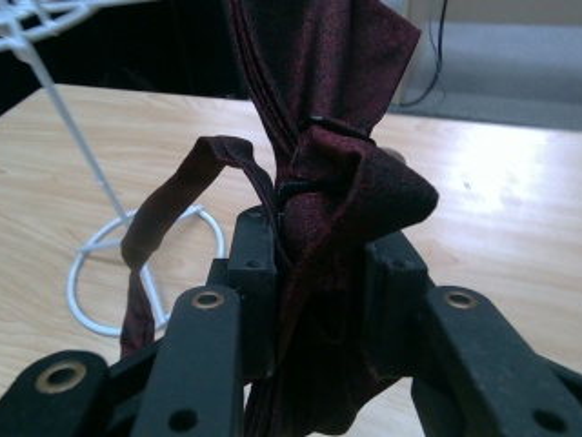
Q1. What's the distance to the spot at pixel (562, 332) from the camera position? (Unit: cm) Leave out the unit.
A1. 25.5

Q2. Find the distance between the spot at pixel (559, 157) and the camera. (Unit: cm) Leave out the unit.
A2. 36.0

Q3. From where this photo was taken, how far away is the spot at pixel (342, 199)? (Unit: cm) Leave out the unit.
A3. 8.8

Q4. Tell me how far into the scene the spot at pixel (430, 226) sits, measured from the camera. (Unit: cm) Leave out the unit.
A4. 32.4

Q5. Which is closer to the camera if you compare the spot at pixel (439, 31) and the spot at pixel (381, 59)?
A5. spot at pixel (381, 59)

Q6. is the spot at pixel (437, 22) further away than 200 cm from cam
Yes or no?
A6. No

